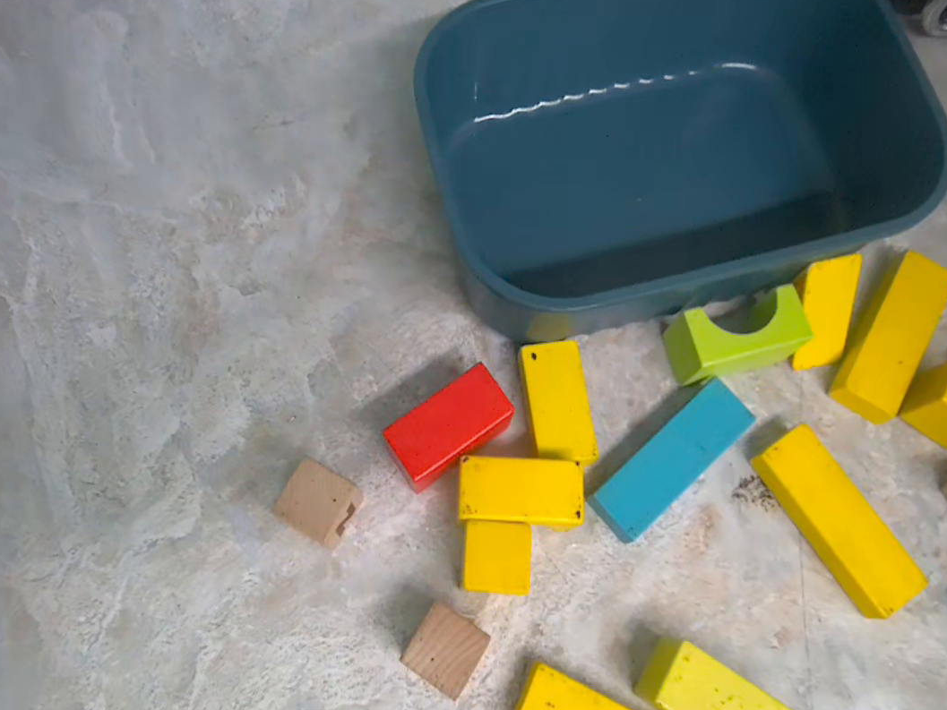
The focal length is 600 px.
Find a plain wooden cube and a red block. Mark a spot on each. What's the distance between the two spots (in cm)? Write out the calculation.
Plain wooden cube: at (319, 503), depth ≈ 27.2 cm
Red block: at (462, 418), depth ≈ 28.3 cm
Offset in the image plane ≈ 7.4 cm
Depth offset = 28.3 − 27.2 = 1.1 cm
Total distance = √(offset in the image plane² + depth offset²) = √(7.4² + 1.1²) = 7.5 cm
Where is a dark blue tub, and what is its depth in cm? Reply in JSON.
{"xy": [683, 119], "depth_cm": 35.1}
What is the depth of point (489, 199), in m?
0.337
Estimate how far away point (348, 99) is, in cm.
35.5
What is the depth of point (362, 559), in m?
0.295
